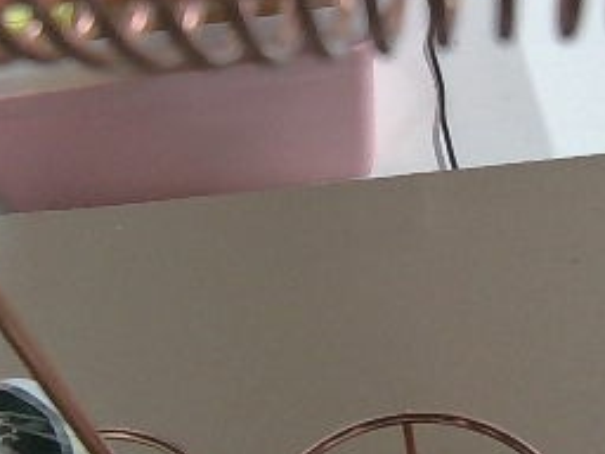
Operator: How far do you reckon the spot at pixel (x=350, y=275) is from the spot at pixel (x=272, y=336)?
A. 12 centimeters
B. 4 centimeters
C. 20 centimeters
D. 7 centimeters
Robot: B. 4 centimeters
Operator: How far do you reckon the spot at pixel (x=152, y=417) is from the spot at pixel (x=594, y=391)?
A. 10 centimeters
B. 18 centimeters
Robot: B. 18 centimeters
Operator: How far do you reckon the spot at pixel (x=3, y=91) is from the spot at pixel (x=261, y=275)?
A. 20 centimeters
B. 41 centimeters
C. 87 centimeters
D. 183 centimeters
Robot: A. 20 centimeters
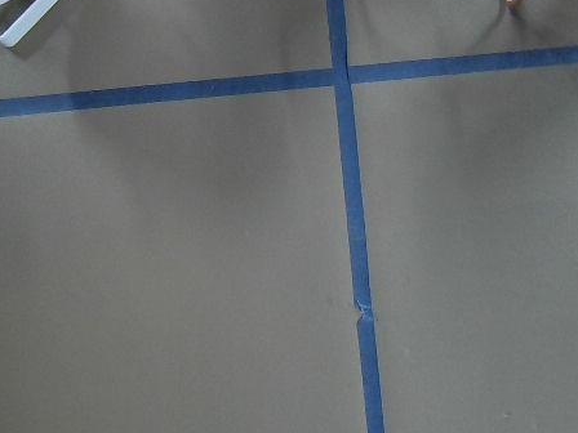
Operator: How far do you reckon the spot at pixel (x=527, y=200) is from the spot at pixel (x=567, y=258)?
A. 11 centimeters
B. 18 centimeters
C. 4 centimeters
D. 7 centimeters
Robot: C. 4 centimeters
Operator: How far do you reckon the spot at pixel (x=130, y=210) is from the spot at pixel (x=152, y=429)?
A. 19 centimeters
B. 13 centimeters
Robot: B. 13 centimeters
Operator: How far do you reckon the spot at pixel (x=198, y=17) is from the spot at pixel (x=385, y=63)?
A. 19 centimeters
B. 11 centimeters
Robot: B. 11 centimeters
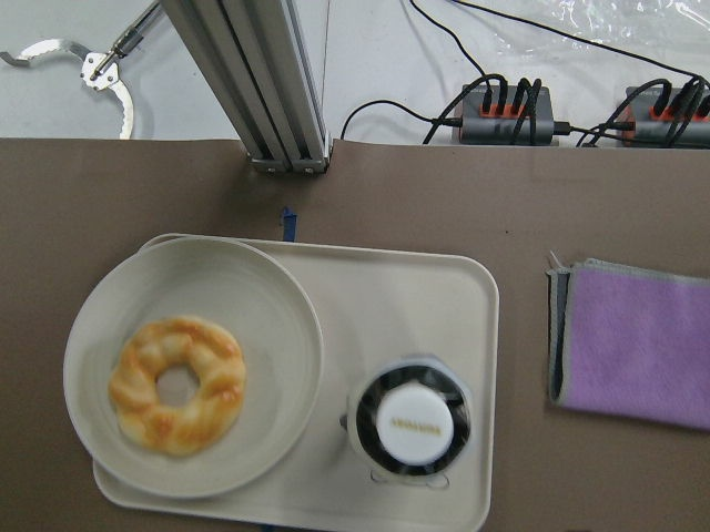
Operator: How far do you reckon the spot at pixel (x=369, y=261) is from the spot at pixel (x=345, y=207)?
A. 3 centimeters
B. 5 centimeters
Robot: B. 5 centimeters
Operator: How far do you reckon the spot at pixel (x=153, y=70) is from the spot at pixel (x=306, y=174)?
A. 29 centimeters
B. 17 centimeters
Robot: A. 29 centimeters
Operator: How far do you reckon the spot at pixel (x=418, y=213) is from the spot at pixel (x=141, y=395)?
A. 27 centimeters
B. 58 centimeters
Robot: A. 27 centimeters
